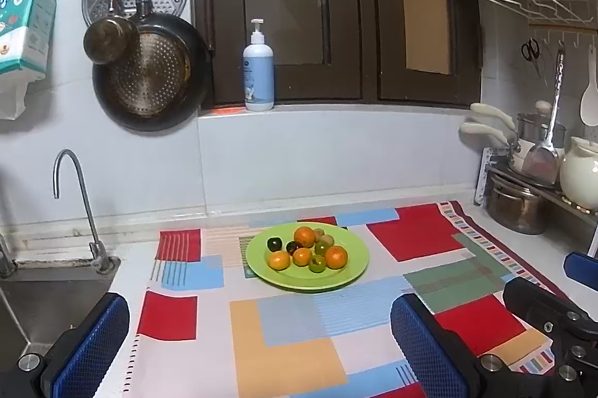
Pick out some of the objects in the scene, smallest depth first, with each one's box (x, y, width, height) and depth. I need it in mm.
- green plate: [246, 221, 123, 71], 513 mm
- orange fruit: [325, 245, 23, 24], 520 mm
- orange fruit: [267, 250, 23, 20], 529 mm
- orange fruit: [293, 247, 19, 19], 537 mm
- stainless steel pot: [486, 173, 61, 61], 582 mm
- orange fruit: [294, 226, 22, 22], 587 mm

